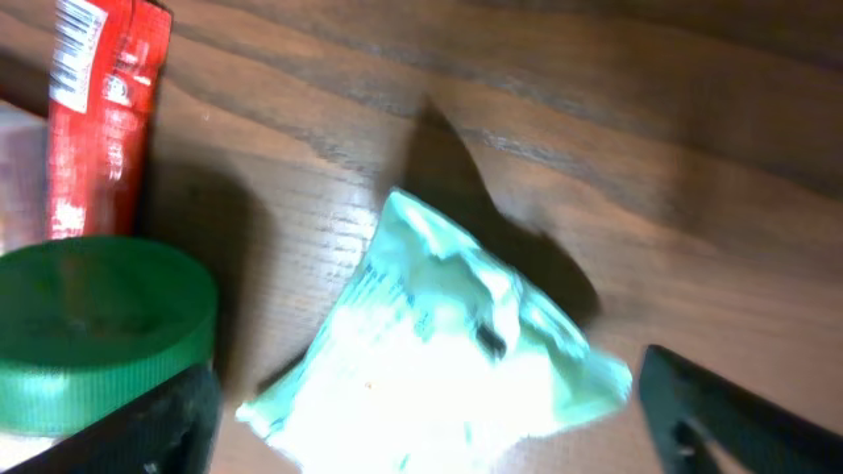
**The pale green packet sideways from the fingers: how far? I need it in metres. Tell me briefly.**
It comes to 0.008 meters to the right.

**how far to the red snack bag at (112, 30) from gripper tips in each direction
I need it in metres. Reply in plain English.**
0.093 meters to the left, 0.074 meters up and 0.069 meters forward to reach the red snack bag.

**The pale green packet — depth? I need it in metres. Tell me briefly.**
Looks like 0.101 meters.

